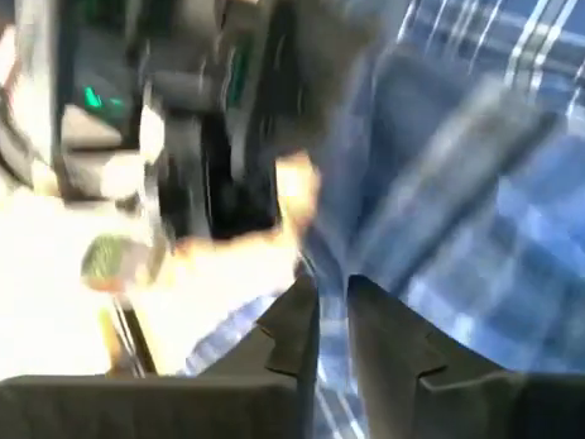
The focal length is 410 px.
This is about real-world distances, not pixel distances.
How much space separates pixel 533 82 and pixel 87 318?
711mm

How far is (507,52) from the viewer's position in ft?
1.020

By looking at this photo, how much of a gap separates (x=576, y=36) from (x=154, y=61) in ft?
1.008

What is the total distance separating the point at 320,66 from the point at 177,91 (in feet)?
0.155

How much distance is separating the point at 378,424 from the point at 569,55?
0.325 meters

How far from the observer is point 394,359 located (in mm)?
70

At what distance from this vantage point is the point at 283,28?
0.415ft

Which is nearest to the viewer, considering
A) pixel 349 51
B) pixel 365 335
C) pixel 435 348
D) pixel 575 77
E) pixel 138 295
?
pixel 435 348

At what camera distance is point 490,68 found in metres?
0.319

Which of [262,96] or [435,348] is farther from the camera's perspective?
[262,96]

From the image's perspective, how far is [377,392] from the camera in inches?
3.15

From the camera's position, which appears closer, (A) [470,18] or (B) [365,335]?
(B) [365,335]

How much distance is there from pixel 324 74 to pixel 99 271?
45.1 centimetres

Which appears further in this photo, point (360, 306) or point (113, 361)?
point (113, 361)

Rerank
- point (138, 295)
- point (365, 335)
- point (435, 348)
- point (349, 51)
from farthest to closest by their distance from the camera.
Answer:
point (138, 295) → point (349, 51) → point (365, 335) → point (435, 348)

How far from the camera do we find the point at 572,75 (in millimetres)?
295

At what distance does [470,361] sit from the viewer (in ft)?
0.204

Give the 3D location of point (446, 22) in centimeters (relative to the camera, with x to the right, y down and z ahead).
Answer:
(12.4, -15.9, 32.7)

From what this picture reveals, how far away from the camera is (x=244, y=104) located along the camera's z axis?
13.4cm

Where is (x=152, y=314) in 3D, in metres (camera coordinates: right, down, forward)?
(-0.199, 0.135, 0.583)

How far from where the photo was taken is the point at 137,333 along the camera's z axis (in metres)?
0.586

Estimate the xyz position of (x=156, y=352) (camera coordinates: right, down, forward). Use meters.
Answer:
(-0.187, 0.182, 0.561)

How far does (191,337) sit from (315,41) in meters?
0.465
